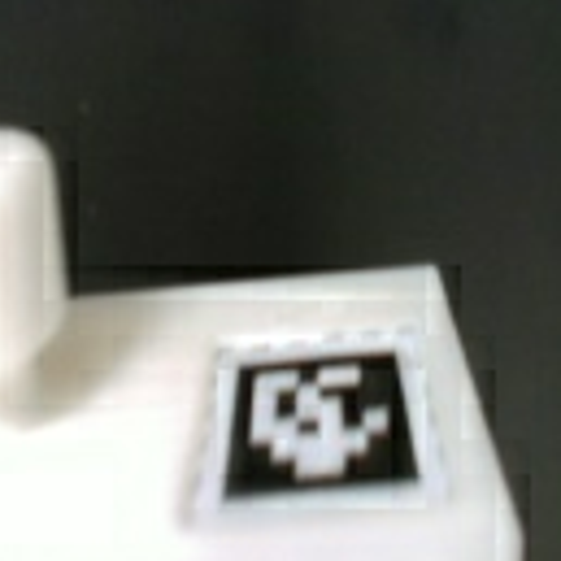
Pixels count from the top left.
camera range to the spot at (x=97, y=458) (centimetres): 7.2
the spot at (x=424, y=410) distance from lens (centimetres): 7.2
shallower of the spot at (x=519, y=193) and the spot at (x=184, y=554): spot at (x=184, y=554)
